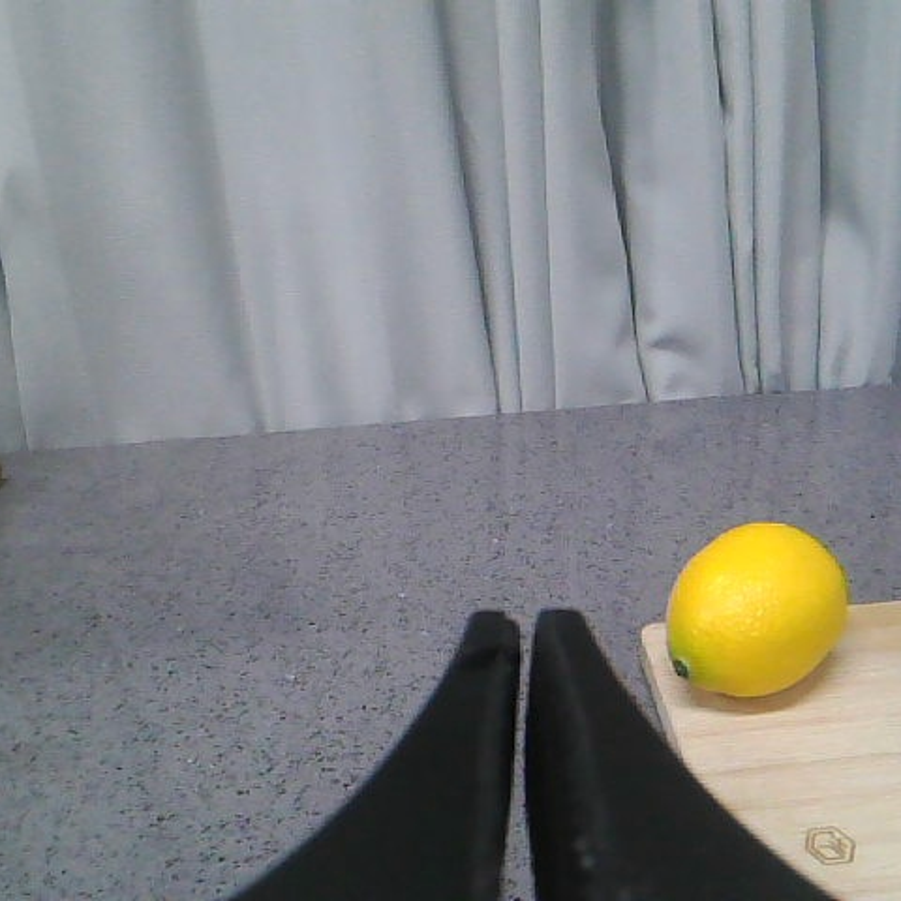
check: width of the lemon < 5 cm? (yes/no)
No
Can you tell how far the lemon is from the camera? Use centimeters.
37.7
